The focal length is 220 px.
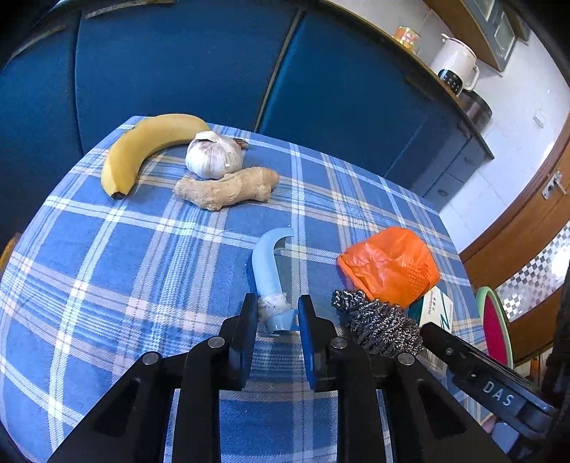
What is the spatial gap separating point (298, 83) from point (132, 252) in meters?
0.400

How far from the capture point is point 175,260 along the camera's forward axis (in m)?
0.135

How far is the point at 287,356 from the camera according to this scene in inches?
4.80

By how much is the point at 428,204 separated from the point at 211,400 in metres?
0.442

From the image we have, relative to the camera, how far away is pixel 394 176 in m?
0.677

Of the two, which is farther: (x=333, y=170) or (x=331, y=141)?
(x=331, y=141)

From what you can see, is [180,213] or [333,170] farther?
[333,170]

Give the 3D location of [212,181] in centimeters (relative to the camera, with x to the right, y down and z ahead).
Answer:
(-5.4, -4.9, 16.4)

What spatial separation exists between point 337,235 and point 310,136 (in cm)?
35.2

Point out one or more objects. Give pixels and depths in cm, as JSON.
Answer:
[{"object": "checked tablecloth", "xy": [107, 256], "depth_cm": 11.7}, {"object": "curved pale-blue plastic tube", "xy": [268, 264], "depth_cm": 13.1}, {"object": "springy steel scourer", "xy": [378, 328], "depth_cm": 12.1}, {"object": "crinkled orange bag", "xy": [392, 267], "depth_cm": 15.0}]

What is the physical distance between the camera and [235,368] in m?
0.067

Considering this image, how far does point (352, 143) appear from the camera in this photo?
50.6 centimetres

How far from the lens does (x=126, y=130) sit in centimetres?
20.6

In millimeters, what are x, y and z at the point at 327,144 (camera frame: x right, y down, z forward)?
(116, -242, 490)

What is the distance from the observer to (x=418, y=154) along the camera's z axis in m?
0.605

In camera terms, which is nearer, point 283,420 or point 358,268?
point 283,420

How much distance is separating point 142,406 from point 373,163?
0.704 meters

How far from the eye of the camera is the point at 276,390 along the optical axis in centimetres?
10.7
